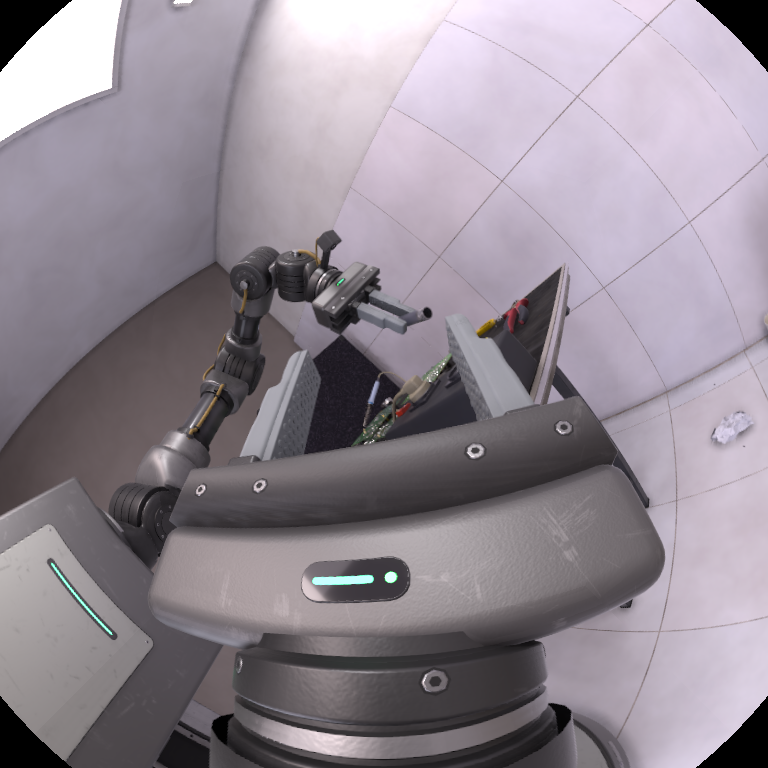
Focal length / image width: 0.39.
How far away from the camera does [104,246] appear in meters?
1.055

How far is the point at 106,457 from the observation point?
1.280m

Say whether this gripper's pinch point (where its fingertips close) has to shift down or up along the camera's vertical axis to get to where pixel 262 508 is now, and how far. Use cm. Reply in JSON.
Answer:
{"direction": "down", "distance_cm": 4.6}

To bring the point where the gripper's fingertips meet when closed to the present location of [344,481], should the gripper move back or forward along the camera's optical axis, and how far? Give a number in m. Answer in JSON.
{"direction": "back", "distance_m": 0.091}

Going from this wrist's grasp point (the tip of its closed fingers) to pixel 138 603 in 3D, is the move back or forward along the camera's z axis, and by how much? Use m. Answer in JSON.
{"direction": "forward", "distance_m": 0.021}

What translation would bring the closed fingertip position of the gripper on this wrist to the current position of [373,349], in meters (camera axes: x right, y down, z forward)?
(-0.059, -0.183, 1.578)

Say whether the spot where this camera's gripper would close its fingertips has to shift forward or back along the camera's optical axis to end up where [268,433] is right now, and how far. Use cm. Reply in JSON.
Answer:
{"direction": "back", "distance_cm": 5.1}

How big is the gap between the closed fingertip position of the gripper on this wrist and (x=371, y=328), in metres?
1.498

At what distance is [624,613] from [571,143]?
1339 millimetres

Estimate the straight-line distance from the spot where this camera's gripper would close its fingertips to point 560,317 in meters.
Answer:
0.353

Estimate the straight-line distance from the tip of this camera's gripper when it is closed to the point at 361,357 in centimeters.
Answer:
151.9

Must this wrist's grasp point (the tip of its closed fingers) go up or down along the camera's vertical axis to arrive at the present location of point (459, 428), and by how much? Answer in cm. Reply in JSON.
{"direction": "down", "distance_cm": 2.8}

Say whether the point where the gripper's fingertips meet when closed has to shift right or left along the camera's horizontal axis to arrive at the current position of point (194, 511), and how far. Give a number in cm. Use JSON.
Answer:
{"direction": "left", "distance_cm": 4.7}

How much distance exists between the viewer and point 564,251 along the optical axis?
2.654 ft

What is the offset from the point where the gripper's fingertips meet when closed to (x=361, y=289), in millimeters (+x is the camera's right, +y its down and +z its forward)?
(-30, -119, 266)

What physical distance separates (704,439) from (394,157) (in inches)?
58.21

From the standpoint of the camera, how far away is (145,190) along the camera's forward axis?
1.048 meters

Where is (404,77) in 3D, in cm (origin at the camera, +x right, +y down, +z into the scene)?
(7.3, -109.3, 65.8)

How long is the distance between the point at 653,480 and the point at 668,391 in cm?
41.4

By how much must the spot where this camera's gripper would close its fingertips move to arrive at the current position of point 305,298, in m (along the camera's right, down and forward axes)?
(-0.126, -0.122, 0.312)
